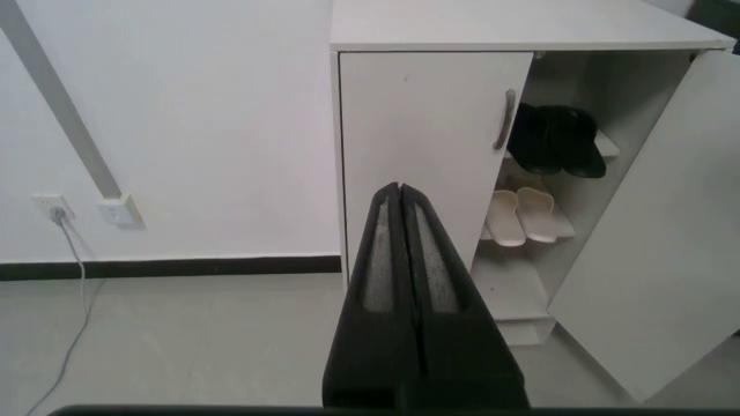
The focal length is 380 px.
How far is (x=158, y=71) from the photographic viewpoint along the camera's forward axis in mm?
823

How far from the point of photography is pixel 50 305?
3.878 ft

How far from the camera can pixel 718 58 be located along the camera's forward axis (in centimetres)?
54.6

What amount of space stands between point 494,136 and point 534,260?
25.35 inches

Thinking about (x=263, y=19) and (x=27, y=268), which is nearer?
(x=263, y=19)

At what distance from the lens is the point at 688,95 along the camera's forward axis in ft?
1.936

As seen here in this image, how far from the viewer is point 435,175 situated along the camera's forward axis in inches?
26.08

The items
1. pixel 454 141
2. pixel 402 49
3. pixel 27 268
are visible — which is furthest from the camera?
pixel 27 268

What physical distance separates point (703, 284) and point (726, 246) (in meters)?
0.084

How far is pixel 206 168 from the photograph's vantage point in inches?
39.22

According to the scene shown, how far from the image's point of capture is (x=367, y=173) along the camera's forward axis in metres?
0.647

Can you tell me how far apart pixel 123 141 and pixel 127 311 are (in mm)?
564

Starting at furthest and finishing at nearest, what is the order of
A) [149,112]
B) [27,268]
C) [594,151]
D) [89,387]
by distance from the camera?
1. [27,268]
2. [89,387]
3. [149,112]
4. [594,151]

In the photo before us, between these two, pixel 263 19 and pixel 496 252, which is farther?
pixel 496 252

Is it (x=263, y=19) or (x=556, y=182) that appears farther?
(x=556, y=182)

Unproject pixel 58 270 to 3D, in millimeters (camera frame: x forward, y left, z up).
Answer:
(1223, 1018, -190)

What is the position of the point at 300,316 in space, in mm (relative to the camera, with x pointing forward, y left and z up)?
(1179, 216, -322)

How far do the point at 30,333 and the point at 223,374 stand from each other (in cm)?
61.9

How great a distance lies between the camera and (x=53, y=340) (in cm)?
110.7

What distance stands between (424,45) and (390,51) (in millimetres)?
47

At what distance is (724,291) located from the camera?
626mm

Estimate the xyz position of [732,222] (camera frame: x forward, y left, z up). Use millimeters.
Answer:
(590, -573, -15)

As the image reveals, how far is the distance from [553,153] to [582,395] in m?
0.737
